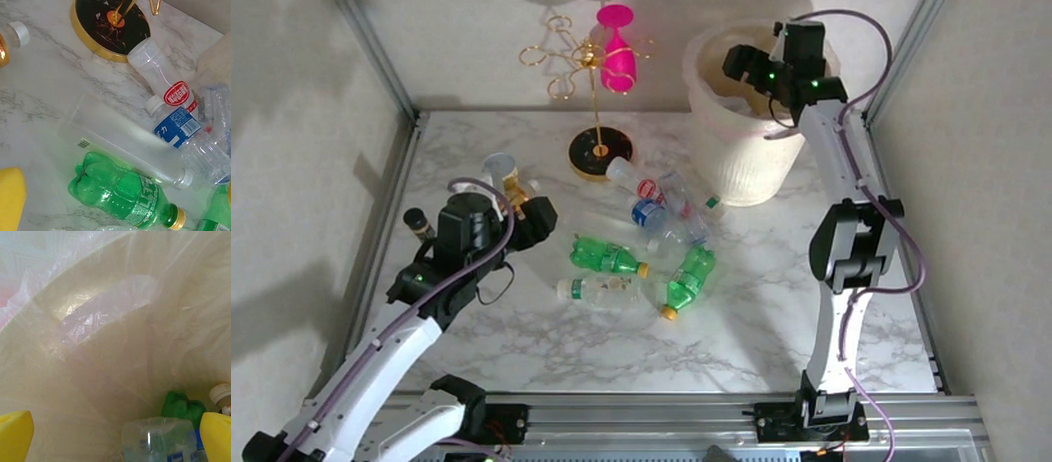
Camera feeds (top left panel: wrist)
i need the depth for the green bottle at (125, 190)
Around 27.7 cm
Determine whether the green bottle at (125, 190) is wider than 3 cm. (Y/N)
Y
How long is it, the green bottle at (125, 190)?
Around 14.9 cm
